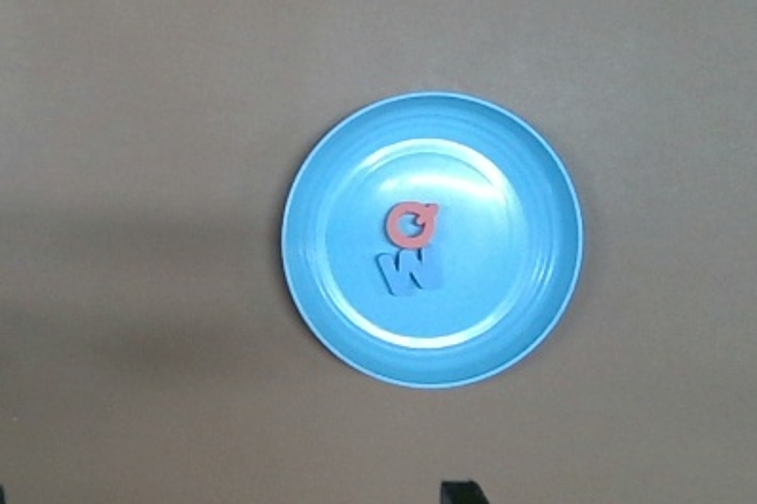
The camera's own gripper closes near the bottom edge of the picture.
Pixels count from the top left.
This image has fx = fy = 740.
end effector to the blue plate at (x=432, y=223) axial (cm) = 34.0
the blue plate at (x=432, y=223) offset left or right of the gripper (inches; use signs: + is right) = 4.8
